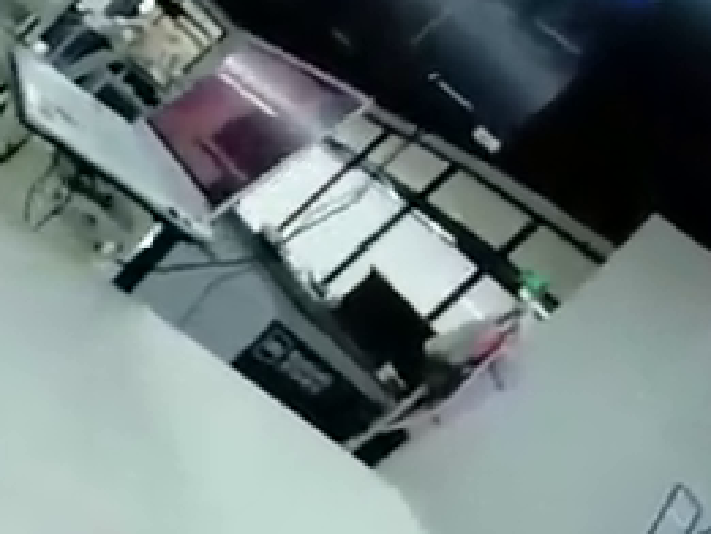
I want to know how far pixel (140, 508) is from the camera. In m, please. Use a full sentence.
The range from the camera to pixel (140, 508) is 0.35 meters.
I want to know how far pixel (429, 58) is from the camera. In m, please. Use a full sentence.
The range from the camera to pixel (429, 58) is 0.65 meters.
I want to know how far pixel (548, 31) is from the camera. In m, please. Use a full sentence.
The range from the camera to pixel (548, 31) is 0.62 meters.
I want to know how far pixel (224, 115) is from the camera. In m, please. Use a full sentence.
The range from the camera to pixel (224, 115) is 0.76 meters.
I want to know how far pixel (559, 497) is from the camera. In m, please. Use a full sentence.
The range from the camera to pixel (559, 497) is 2.54 meters.
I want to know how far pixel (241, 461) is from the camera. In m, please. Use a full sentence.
The range from the camera to pixel (241, 461) is 0.58 meters.
